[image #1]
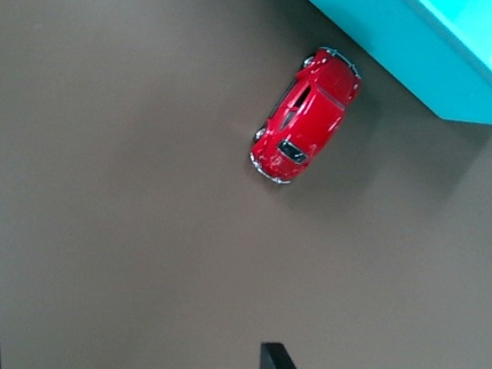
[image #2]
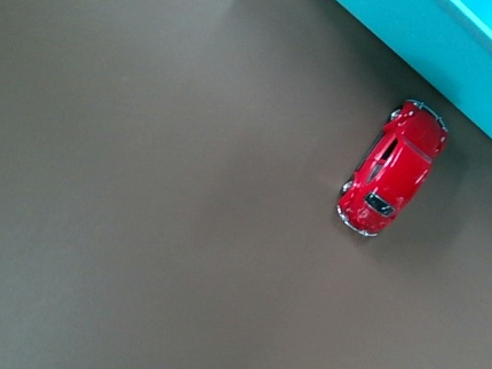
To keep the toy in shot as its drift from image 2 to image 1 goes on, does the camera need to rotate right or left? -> left
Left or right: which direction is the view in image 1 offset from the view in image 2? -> right
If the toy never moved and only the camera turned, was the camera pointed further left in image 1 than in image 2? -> no
